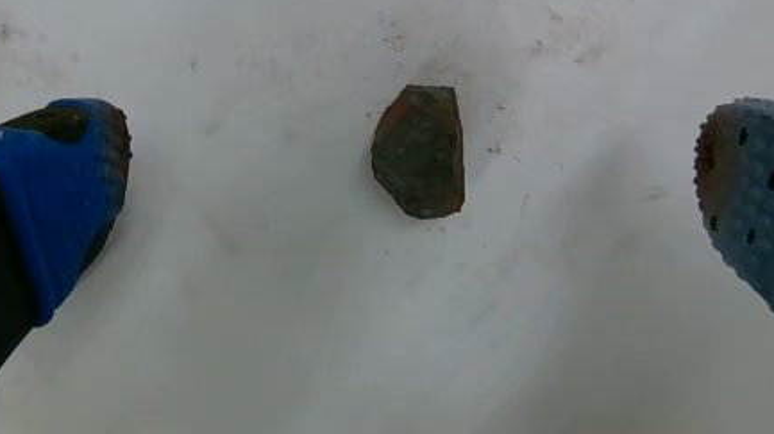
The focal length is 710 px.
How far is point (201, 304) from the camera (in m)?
0.169
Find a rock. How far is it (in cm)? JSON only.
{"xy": [419, 149], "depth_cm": 13.9}
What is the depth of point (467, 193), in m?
0.159
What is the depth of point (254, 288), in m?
0.168
